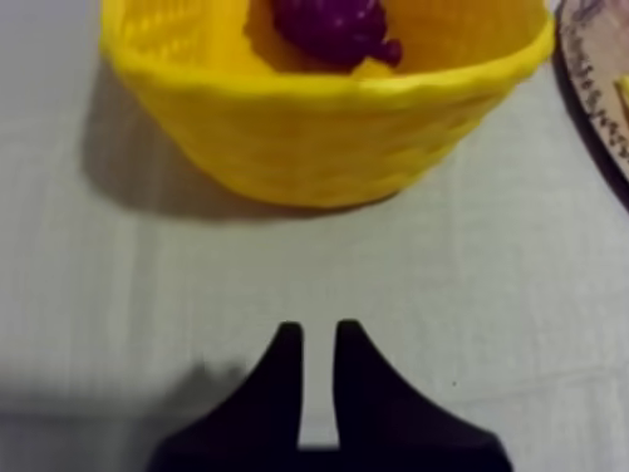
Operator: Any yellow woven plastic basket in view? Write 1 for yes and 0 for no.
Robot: 1
